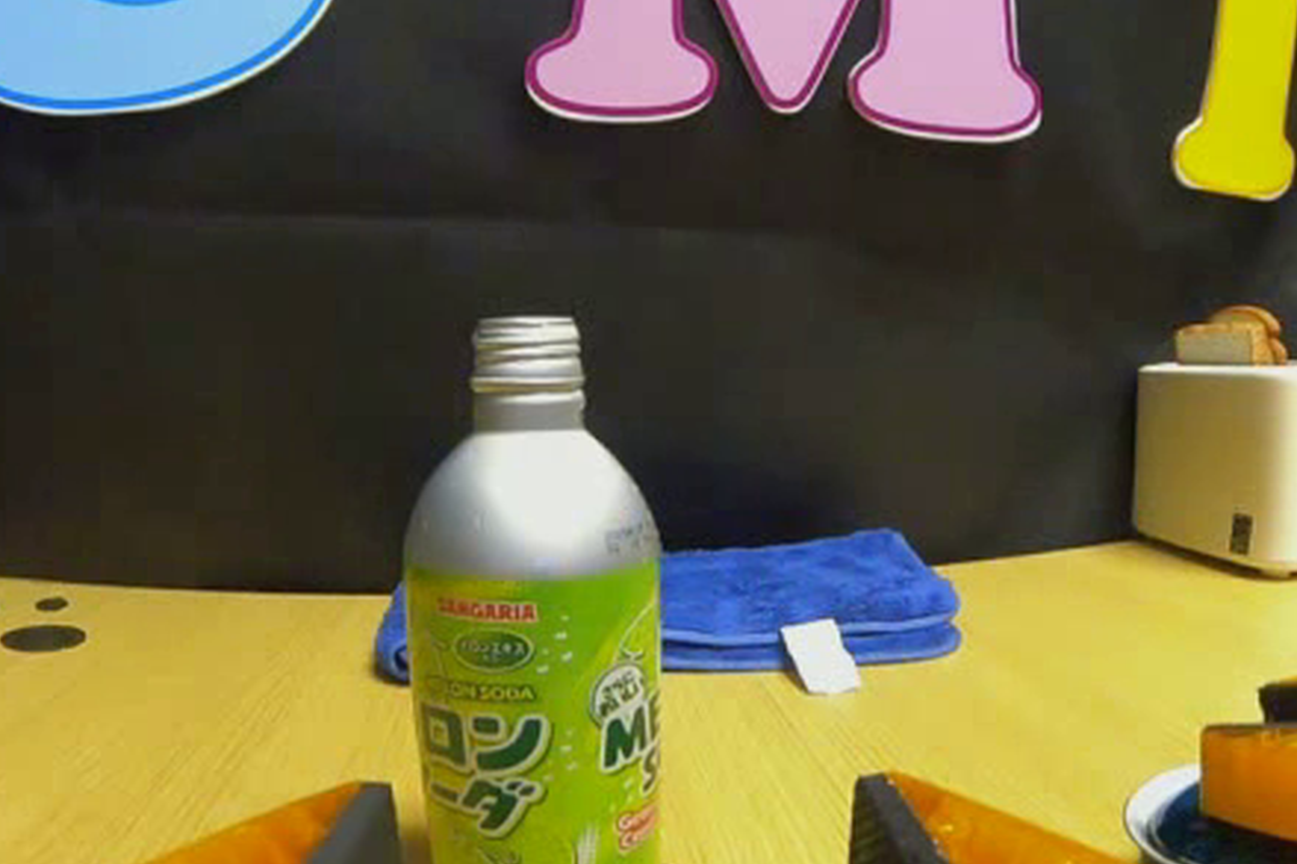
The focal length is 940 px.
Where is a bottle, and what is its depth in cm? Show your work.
Position in the image: (535, 532)
Edges: (411, 645), (656, 643)
Size in pixels = sqrt((656 - 411)**2 + (645 - 643)**2) = 245 px
True size ~ 5.8 cm
Distance = focal length * true size / size in pixels = 940 * 5.8 / 245 = 22.3 cm
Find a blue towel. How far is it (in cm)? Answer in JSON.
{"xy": [862, 585], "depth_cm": 55.2}
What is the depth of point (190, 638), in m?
0.520
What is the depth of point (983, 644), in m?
0.509
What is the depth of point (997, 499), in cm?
68.5
